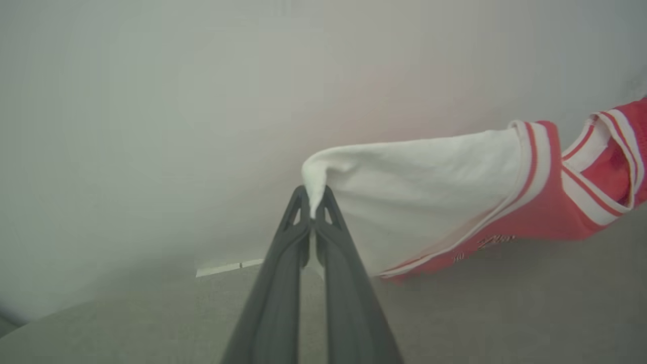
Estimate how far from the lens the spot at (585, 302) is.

approximately 22.4 centimetres

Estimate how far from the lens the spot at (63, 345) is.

approximately 21.7 centimetres

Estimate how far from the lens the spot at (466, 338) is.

approximately 20.3 centimetres

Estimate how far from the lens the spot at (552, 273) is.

approximately 25.3 centimetres

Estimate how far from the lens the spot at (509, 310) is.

approximately 22.0 centimetres

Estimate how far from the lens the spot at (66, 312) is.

approximately 25.3 centimetres

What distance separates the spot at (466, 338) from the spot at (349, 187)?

approximately 18.1 centimetres

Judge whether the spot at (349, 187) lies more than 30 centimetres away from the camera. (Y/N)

N

